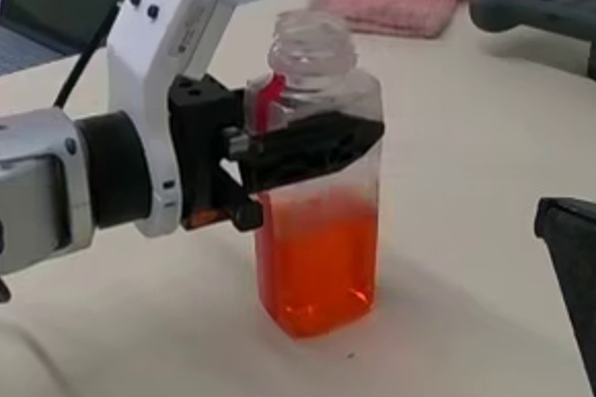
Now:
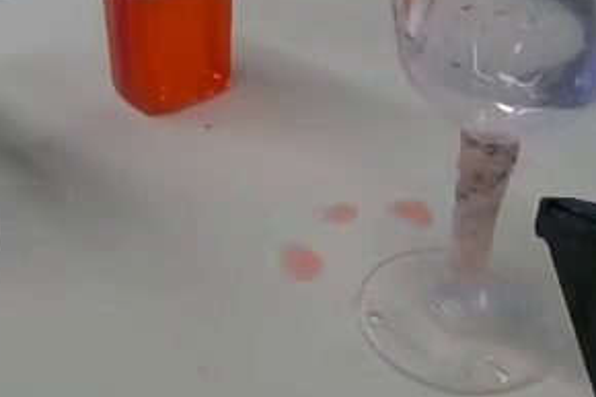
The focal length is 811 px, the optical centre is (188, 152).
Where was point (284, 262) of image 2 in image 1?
out of view
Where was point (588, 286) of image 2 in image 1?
on the gripper
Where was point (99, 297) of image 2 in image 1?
out of view
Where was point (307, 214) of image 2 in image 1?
out of view
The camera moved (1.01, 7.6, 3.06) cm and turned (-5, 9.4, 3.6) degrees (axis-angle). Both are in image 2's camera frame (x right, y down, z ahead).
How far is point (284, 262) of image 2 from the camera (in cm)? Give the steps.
Same point in image 1: out of view, so can't triangulate
Depth: about 31.6 cm
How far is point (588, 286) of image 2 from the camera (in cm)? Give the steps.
Same point in image 1: it moves with the camera, so can't triangulate
Depth: about 9.2 cm
